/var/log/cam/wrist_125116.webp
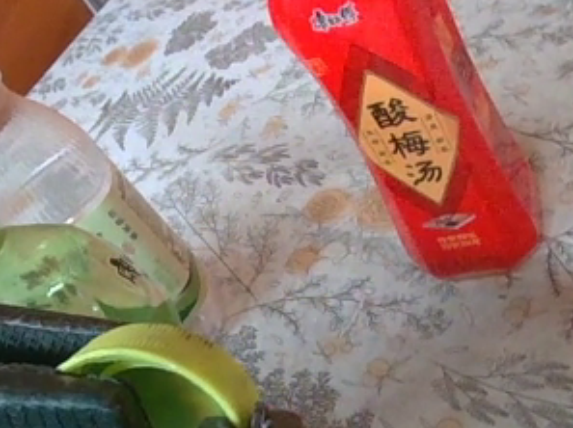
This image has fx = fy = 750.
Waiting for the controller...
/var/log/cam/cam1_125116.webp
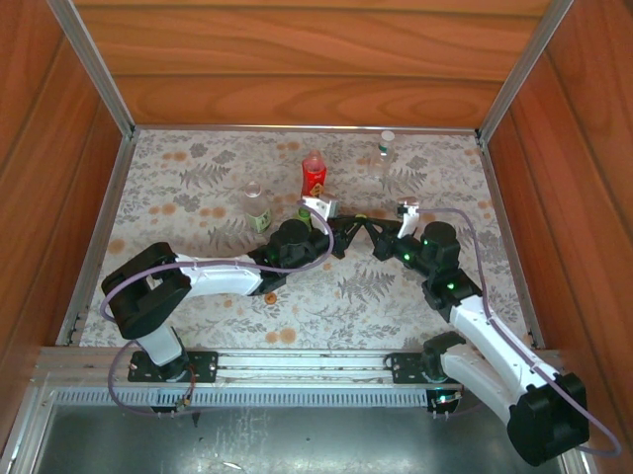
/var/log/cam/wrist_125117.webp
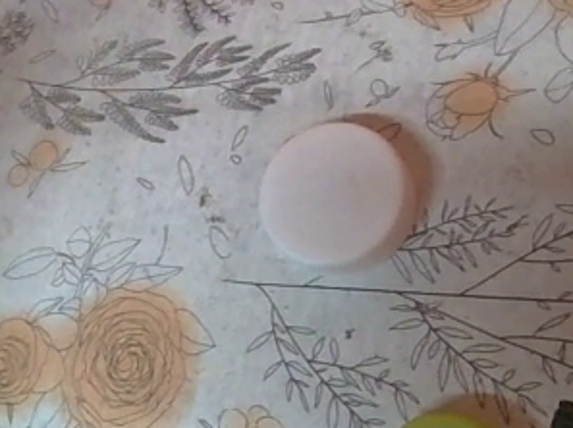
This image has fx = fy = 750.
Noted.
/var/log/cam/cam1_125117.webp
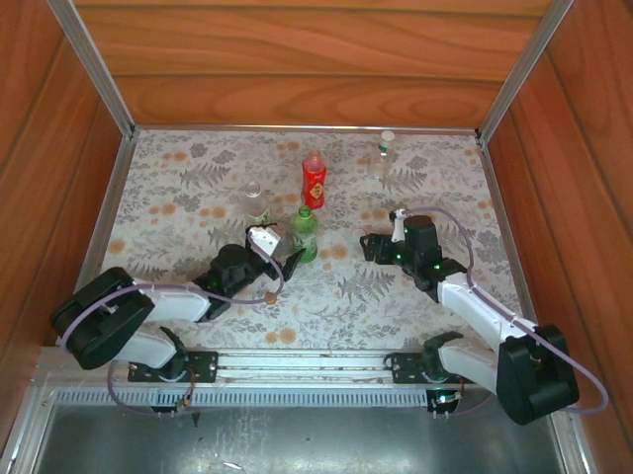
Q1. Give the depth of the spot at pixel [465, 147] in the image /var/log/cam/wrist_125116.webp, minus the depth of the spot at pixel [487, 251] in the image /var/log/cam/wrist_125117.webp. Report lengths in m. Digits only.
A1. 0.119

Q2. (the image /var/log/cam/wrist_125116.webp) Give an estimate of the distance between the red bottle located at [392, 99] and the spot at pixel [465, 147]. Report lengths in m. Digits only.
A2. 0.040

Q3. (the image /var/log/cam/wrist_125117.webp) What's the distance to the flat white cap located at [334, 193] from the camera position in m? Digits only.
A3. 0.194

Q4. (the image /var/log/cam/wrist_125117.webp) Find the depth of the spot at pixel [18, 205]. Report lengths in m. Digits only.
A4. 0.241

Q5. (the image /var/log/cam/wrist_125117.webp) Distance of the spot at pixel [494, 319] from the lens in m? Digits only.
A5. 0.182

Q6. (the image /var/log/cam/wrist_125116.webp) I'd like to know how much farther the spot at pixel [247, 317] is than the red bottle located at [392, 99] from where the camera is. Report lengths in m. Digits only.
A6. 0.131

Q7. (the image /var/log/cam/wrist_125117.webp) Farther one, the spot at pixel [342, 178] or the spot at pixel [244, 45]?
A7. spot at pixel [244, 45]

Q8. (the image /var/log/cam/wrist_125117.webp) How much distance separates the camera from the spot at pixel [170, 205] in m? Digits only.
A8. 0.222

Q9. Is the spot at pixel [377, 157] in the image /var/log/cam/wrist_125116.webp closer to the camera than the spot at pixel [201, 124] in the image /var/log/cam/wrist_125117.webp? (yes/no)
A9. No.

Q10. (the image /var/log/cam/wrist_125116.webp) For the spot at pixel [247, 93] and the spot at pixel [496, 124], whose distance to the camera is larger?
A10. spot at pixel [247, 93]

